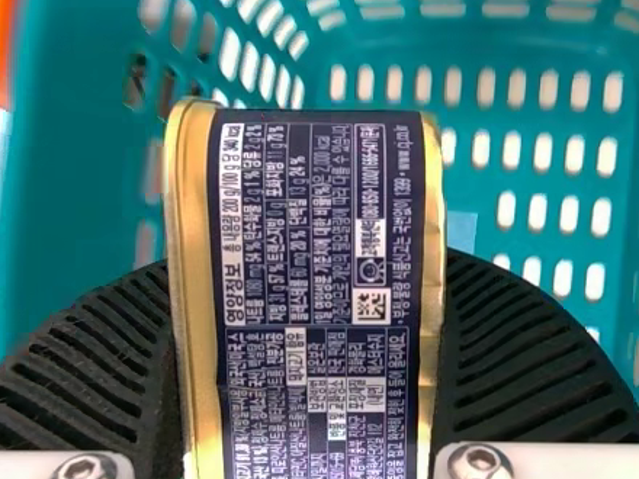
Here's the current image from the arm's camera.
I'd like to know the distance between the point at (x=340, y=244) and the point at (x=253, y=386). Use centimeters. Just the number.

3.1

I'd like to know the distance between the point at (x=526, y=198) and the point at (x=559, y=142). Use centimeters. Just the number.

3.7

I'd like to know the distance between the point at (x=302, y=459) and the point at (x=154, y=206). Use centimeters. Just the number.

15.2

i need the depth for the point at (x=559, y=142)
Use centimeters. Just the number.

32.4

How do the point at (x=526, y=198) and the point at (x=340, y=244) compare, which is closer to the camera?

point at (x=340, y=244)

